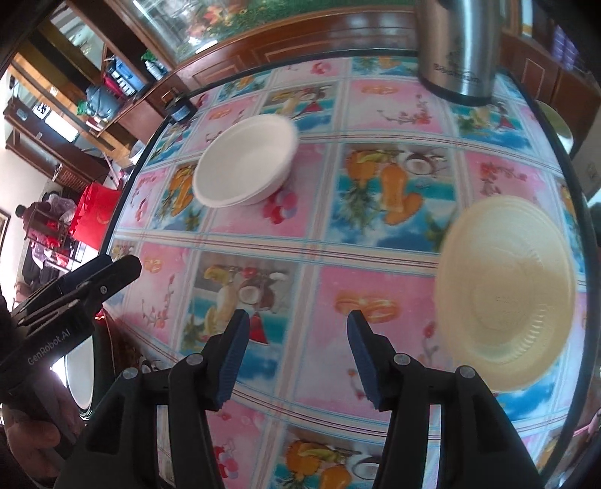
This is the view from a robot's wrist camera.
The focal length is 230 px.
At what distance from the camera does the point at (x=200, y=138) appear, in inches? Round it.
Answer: Around 14 in.
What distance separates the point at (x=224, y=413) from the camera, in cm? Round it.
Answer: Approximately 18 cm.
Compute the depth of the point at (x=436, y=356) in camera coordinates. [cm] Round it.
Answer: It's about 15 cm away.
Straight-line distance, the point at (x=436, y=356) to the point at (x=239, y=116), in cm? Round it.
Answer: Straight line: 42 cm.
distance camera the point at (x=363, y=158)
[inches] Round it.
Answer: It's roughly 9 in from the lens.
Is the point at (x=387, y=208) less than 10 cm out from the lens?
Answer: Nope.
